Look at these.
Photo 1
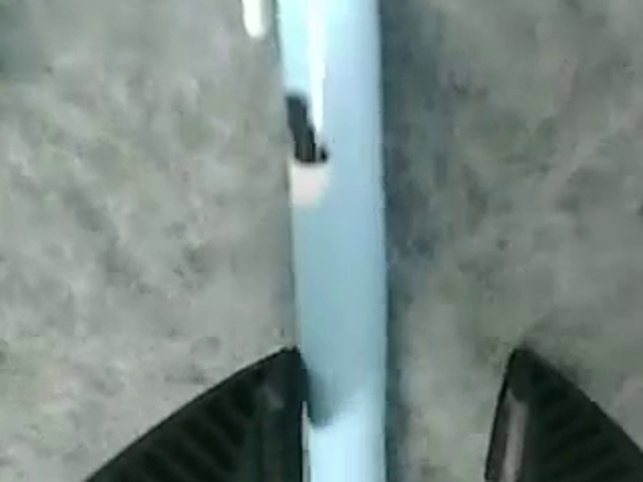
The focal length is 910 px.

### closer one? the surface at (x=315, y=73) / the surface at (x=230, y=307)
surface at (x=315, y=73)

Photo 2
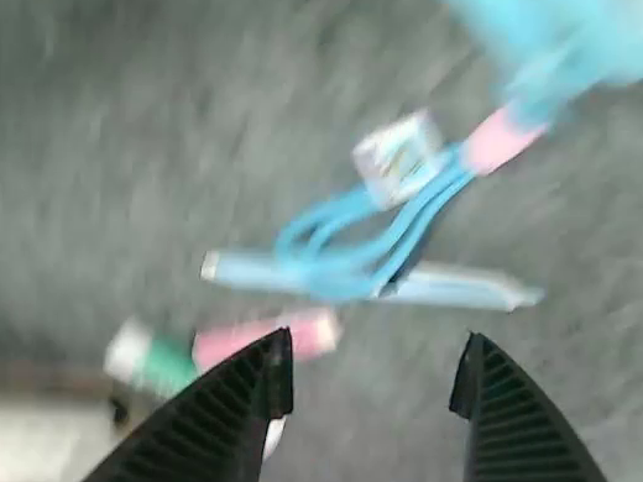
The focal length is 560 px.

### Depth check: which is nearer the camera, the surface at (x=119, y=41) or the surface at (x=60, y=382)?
surface at (x=119, y=41)

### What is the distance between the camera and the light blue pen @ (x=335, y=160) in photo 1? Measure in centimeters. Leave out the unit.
10

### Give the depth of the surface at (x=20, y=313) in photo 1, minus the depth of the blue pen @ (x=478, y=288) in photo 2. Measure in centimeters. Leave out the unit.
-11

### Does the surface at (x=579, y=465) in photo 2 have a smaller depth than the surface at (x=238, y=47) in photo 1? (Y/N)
Y

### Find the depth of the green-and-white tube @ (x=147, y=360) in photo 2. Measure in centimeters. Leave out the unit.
24

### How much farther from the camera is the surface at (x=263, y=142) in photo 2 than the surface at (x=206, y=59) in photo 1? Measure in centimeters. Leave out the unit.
11

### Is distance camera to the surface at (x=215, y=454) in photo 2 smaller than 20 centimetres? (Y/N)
Y

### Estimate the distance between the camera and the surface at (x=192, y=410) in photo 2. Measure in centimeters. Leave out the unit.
10

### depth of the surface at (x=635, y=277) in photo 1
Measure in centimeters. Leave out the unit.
11

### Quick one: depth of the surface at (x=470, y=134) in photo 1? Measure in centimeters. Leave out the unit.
11

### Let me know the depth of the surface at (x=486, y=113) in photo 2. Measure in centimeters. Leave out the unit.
22

